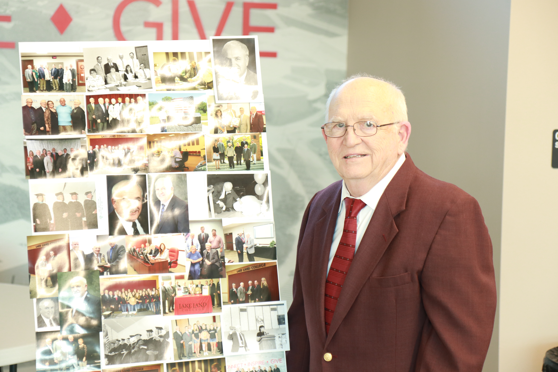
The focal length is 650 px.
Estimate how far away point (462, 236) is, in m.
1.13
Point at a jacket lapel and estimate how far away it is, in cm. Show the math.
Location: (373, 242)
Endpoints: (326, 344), (412, 160)
Size in pixels = √((412 - 326)² + (344 - 160)²) = 203 px
Actual size ≈ 37.7 cm
Depth = focal length × actual size / size in pixels = 650 × 37.7 / 203 = 120.7 cm
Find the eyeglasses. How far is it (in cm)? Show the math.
Location: (357, 127)
Endpoints: (321, 128), (398, 121)
Size in pixels = √((398 - 321)² + (128 - 121)²) = 77 px
Actual size ≈ 14.9 cm
Depth = focal length × actual size / size in pixels = 650 × 14.9 / 77 = 125.8 cm
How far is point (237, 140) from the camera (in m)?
1.33
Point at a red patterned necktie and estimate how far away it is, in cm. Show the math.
Location: (341, 257)
Endpoints: (326, 332), (356, 199)
Size in pixels = √((356 - 326)² + (332 - 199)²) = 136 px
Actual size ≈ 26.7 cm
Depth = focal length × actual size / size in pixels = 650 × 26.7 / 136 = 127.6 cm
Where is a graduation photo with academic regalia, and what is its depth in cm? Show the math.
Location: (64, 204)
Endpoints: (31, 208), (103, 198)
Size in pixels = √((103 - 31)² + (208 - 198)²) = 73 px
Actual size ≈ 14.4 cm
Depth = focal length × actual size / size in pixels = 650 × 14.4 / 73 = 128.2 cm
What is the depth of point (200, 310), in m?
1.32
